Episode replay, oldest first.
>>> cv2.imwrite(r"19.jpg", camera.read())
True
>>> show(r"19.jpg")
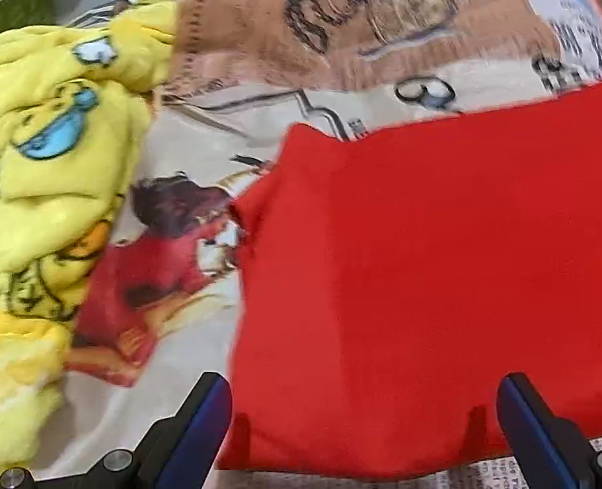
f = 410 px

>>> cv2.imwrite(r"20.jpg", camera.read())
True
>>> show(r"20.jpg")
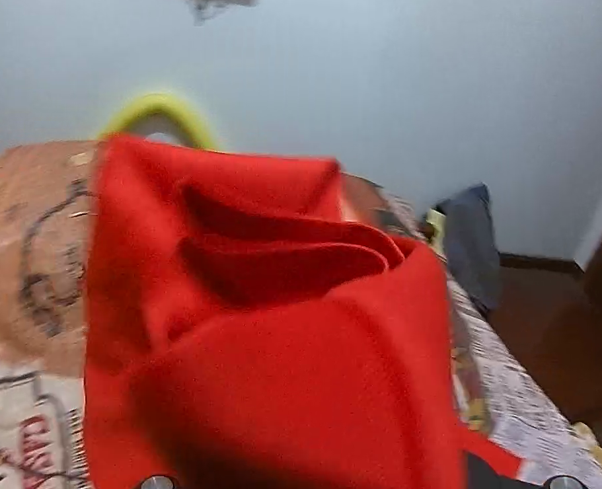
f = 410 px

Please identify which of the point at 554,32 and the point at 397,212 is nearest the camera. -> The point at 397,212.
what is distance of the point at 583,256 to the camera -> 181.9 centimeters.
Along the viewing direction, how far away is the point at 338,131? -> 132.9 centimeters.
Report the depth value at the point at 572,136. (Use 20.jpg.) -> 144.5 centimeters.
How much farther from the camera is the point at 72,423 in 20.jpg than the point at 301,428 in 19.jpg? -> 20.2 centimeters.
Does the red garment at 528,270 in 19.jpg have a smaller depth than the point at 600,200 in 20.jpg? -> Yep.
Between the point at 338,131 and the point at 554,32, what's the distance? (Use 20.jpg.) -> 94.4 centimeters.
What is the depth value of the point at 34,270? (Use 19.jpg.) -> 20.1 centimeters.
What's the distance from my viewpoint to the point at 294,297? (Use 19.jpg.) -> 18.9 centimeters.
